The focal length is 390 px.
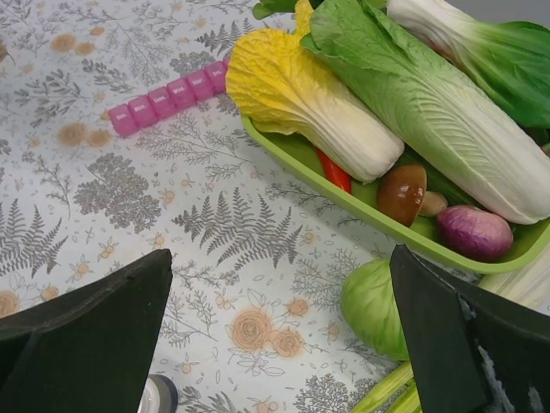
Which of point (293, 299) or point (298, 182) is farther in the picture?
point (298, 182)

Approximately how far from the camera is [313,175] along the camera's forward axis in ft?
1.311

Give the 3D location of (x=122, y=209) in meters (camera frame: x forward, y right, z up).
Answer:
(0.490, -0.189, -0.004)

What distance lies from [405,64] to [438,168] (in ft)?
0.363

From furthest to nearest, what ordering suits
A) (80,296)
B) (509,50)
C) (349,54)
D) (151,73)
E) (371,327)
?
(151,73), (509,50), (349,54), (371,327), (80,296)

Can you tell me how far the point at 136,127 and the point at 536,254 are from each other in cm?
48.6

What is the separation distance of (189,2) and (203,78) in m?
0.191

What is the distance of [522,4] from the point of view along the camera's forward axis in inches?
18.36

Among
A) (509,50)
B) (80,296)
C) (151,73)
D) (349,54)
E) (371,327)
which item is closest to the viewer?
(80,296)

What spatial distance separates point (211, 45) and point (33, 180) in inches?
12.39

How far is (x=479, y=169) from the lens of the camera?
0.358m

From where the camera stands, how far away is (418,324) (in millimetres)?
118

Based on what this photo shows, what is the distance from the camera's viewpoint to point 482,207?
399 millimetres

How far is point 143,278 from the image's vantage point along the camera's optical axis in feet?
0.394

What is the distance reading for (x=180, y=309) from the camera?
0.433m

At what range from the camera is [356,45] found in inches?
14.18

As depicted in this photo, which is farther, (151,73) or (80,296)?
(151,73)

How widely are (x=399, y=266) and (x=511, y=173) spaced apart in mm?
277

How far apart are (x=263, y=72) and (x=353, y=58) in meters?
0.090

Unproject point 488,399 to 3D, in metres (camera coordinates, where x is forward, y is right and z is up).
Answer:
(0.077, 0.043, -0.039)

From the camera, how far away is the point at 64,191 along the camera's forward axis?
0.506 m

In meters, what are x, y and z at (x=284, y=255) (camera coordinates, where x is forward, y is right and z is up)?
(0.451, 0.012, -0.056)

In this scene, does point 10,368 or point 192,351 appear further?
point 192,351
